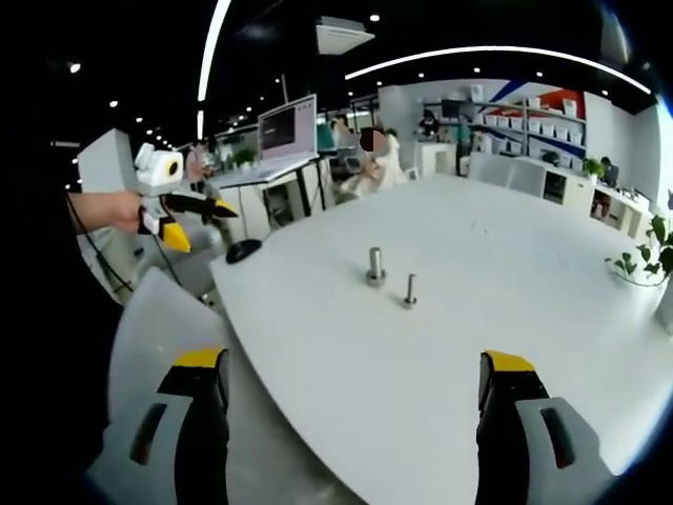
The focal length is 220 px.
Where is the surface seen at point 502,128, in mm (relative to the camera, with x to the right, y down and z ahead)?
(3494, -2881, 3437)

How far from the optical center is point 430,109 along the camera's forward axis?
13.251 feet

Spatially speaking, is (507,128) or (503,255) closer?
(503,255)

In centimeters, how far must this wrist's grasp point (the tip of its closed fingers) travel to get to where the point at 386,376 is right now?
14.2

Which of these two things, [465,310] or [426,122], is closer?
[465,310]

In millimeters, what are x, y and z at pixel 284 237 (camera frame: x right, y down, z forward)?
(-172, -58, 609)

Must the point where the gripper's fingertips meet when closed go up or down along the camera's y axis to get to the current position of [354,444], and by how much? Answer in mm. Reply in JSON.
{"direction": "down", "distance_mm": 127}

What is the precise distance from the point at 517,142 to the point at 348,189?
4329mm

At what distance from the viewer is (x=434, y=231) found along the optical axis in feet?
1.736

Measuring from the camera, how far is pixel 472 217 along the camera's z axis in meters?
0.585

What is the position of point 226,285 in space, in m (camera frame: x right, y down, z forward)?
(-0.261, 0.061, 0.438)

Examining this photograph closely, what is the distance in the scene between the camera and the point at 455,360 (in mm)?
235

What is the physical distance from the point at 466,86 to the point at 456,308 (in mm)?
5830

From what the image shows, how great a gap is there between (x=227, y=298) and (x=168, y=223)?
223 millimetres

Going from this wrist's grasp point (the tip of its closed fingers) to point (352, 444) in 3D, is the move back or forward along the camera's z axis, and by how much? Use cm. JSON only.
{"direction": "forward", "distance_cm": 4.2}

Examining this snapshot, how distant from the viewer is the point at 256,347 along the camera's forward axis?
11.48 inches

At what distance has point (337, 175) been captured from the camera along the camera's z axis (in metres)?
2.809

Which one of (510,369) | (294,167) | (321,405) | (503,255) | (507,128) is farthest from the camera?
(507,128)

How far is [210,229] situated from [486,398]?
1.381 m

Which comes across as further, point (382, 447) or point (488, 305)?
point (488, 305)

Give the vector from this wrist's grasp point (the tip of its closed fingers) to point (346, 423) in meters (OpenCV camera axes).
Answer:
(-0.003, 0.114, 0.064)

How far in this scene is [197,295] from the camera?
4.077ft

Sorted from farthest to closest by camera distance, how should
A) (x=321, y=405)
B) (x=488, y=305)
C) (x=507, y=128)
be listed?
1. (x=507, y=128)
2. (x=488, y=305)
3. (x=321, y=405)

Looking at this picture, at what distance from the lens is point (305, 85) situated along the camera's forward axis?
74.69 inches

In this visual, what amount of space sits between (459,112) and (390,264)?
418.4 cm

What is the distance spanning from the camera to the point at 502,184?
2.933 feet

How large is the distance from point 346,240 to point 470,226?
341mm
